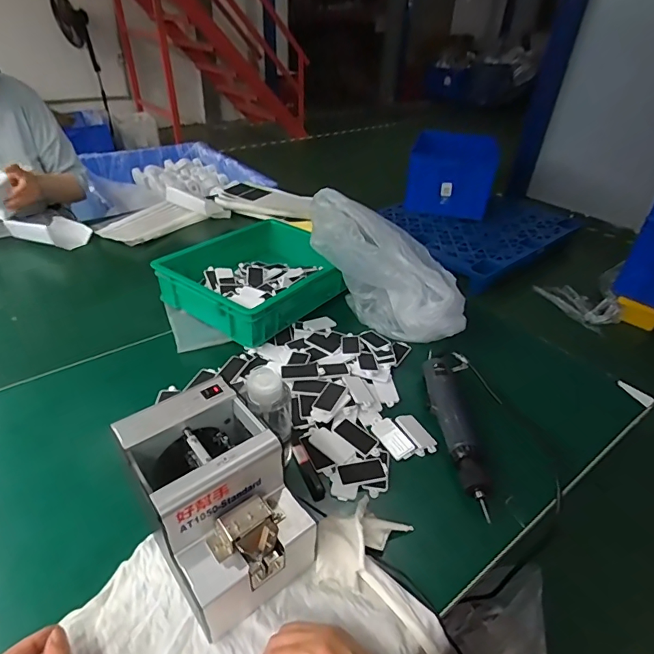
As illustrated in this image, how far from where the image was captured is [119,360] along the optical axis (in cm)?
66.9

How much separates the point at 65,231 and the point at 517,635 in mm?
1289

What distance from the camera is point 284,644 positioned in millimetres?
356

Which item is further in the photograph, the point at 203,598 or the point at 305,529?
the point at 305,529

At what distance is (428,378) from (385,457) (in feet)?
0.508

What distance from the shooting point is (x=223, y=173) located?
1647mm

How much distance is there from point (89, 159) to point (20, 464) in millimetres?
1395

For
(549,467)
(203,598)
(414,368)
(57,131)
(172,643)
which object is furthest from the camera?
(57,131)

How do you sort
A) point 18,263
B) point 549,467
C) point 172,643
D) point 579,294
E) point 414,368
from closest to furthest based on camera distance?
point 172,643 → point 549,467 → point 414,368 → point 18,263 → point 579,294

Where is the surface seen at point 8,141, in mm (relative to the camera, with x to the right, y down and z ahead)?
(-799, -464, 1065)

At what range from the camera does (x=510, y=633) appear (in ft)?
2.650

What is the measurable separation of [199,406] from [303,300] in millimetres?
397

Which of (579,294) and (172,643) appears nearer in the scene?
(172,643)

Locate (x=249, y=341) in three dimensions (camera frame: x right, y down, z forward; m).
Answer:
(-0.131, 0.024, 0.723)

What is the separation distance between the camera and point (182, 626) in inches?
15.80

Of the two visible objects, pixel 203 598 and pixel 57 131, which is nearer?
pixel 203 598

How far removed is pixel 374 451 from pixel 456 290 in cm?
30.4

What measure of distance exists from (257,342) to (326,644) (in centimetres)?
46.6

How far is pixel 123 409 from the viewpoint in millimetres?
623

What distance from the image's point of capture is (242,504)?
1.304ft

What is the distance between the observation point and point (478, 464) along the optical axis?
549 millimetres

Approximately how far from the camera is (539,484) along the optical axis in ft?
1.822

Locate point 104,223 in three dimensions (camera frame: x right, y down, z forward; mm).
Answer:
(-569, -264, 1092)
